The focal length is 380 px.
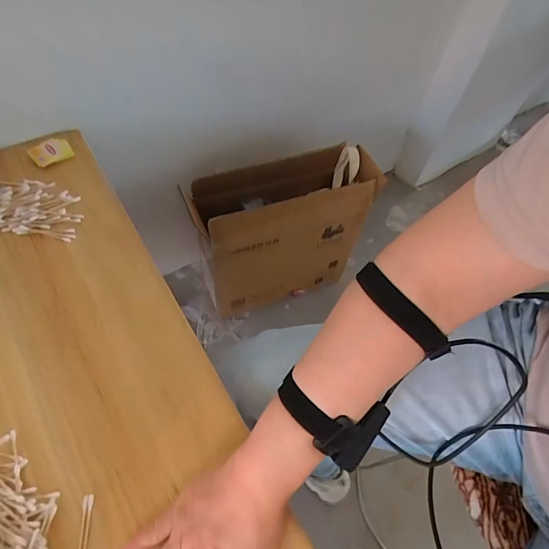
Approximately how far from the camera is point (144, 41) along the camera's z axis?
0.486 metres

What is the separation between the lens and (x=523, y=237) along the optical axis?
9.27 inches

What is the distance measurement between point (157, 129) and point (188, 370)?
0.497 m

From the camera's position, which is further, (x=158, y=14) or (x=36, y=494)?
(x=158, y=14)

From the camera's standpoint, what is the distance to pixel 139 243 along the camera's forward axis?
49.2 cm

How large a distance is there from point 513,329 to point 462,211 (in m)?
0.231

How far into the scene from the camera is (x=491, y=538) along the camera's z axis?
0.433 m

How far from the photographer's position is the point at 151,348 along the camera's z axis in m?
0.427

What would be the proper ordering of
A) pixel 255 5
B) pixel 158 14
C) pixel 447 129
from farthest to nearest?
pixel 447 129 → pixel 158 14 → pixel 255 5

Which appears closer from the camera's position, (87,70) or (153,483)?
(153,483)

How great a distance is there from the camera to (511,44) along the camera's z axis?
107.7 centimetres

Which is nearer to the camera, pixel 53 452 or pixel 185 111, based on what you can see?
pixel 53 452

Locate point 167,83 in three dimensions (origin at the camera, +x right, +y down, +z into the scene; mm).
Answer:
(-160, -288, 565)

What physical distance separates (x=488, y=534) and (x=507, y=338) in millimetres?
230

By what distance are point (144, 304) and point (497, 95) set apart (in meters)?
1.346

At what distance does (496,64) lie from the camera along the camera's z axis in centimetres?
110.7

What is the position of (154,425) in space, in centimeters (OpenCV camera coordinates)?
(-12.6, 15.8, 39.5)

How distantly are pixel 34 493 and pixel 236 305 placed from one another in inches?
24.88

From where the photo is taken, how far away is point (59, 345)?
430mm

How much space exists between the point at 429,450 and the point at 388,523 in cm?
40.8

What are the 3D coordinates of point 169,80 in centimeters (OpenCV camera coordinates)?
(-15.5, -28.7, 55.7)

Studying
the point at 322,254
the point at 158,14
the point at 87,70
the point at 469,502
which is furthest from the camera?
the point at 322,254

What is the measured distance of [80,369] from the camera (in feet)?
1.380
